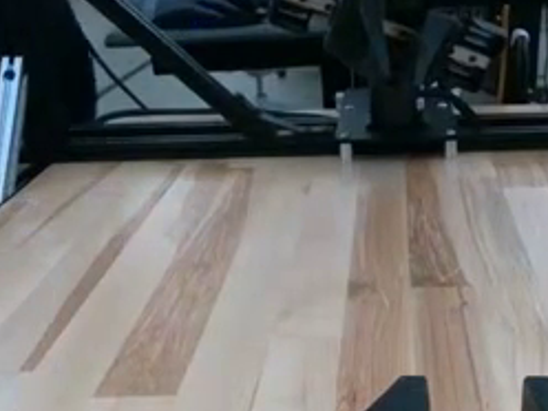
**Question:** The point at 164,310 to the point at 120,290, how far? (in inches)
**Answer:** 1.8 in.

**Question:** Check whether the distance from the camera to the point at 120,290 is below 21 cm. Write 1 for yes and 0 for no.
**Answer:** 0

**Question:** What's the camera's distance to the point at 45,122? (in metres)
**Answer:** 0.798 m.

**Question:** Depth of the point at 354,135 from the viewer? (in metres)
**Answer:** 0.737 m.

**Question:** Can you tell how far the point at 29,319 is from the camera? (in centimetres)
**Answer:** 49.7 cm.

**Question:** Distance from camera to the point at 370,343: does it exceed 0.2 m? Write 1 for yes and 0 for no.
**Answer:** 1

